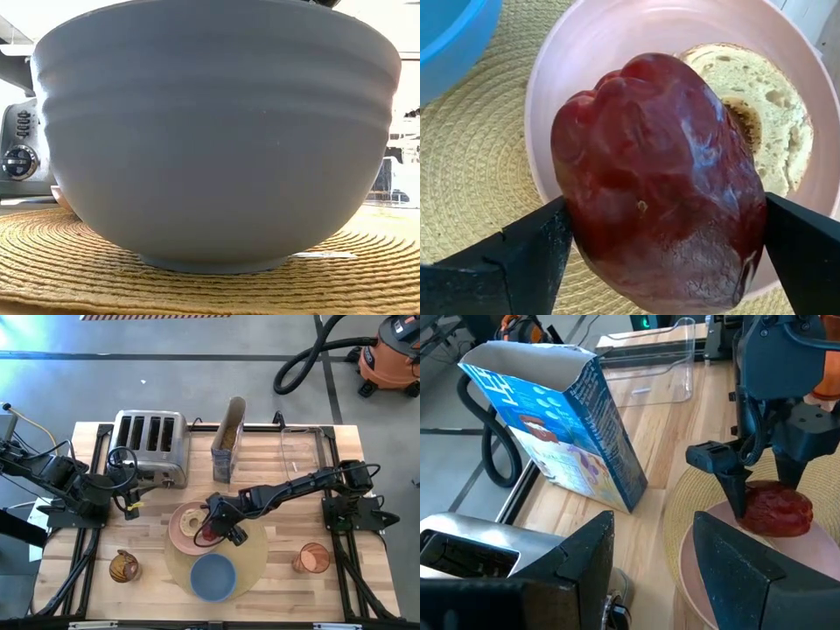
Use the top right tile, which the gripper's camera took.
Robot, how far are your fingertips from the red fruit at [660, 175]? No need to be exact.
About 4 centimeters.
